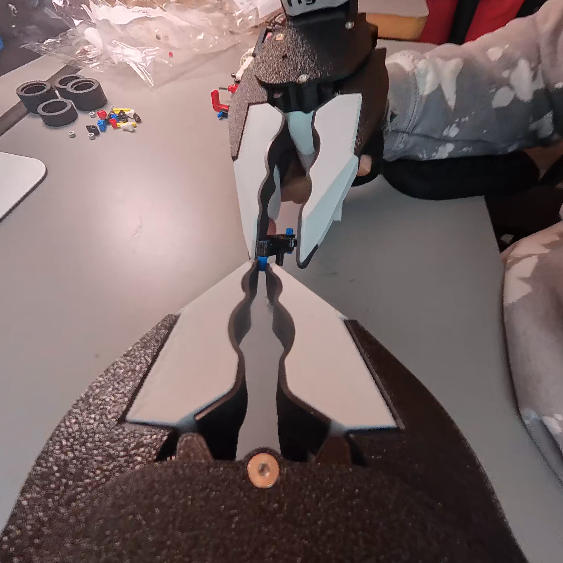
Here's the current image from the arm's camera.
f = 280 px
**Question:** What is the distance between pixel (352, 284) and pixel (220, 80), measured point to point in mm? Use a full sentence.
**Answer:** Measured point to point, pixel (352, 284) and pixel (220, 80) are 400 mm apart.

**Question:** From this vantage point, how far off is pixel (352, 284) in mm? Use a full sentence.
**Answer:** The distance from the camera to pixel (352, 284) is 246 mm.

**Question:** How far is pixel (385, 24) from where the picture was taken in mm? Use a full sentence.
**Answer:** Pixel (385, 24) is at a depth of 531 mm.

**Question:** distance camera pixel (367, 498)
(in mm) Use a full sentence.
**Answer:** From the lens, pixel (367, 498) is about 48 mm away.

